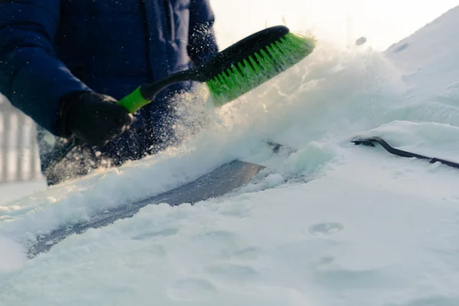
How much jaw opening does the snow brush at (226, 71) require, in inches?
3.6 in
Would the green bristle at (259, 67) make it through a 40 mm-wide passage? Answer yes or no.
No
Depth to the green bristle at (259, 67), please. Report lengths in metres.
1.295 m
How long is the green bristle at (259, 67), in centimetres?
22.3 cm
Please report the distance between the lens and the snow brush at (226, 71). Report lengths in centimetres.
127.7 cm
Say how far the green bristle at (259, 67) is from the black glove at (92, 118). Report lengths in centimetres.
33.2 cm
